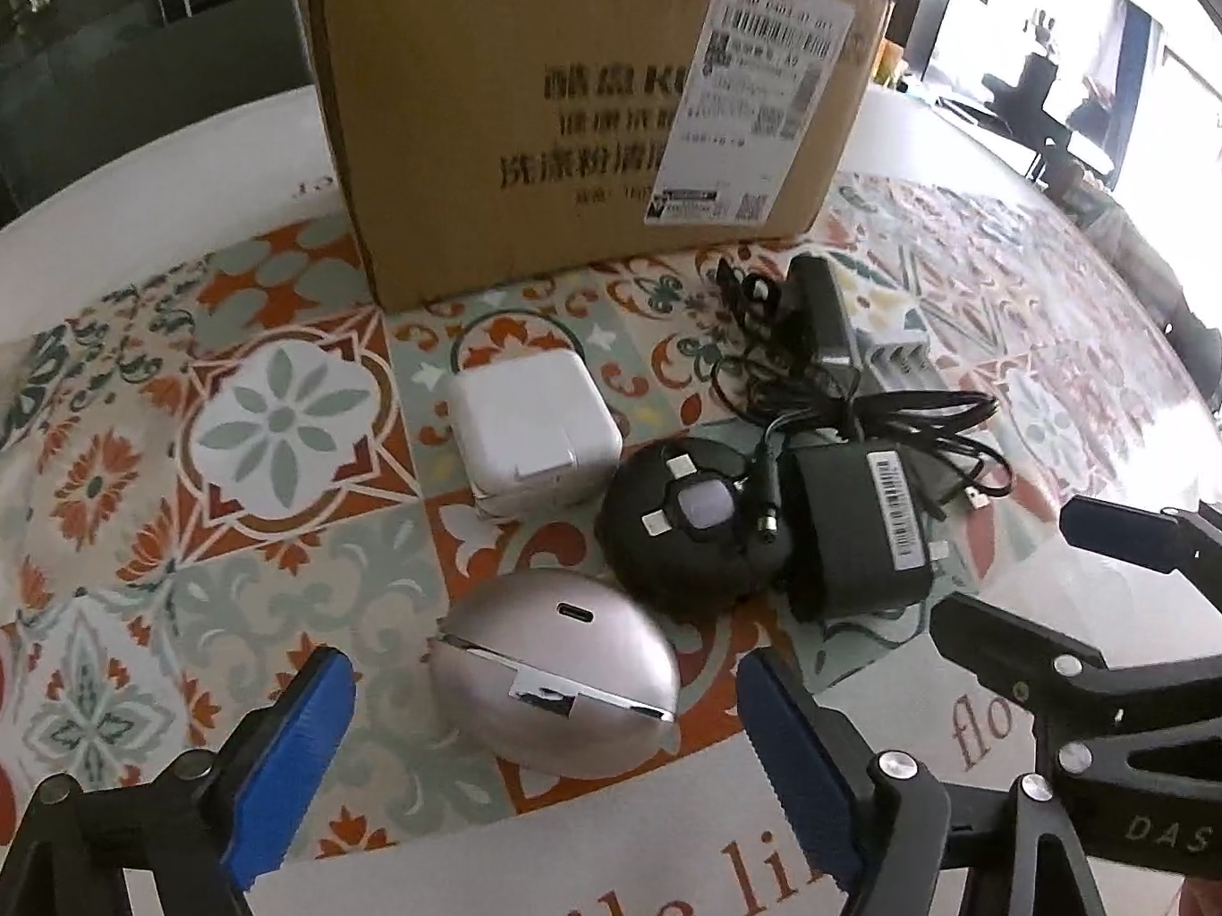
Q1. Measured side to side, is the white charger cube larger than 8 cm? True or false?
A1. False

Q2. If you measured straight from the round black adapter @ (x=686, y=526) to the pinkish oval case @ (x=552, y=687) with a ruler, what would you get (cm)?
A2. ~5.6 cm

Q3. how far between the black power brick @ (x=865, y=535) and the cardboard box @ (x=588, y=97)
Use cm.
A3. ~16.8 cm

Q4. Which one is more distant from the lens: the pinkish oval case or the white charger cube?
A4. The white charger cube

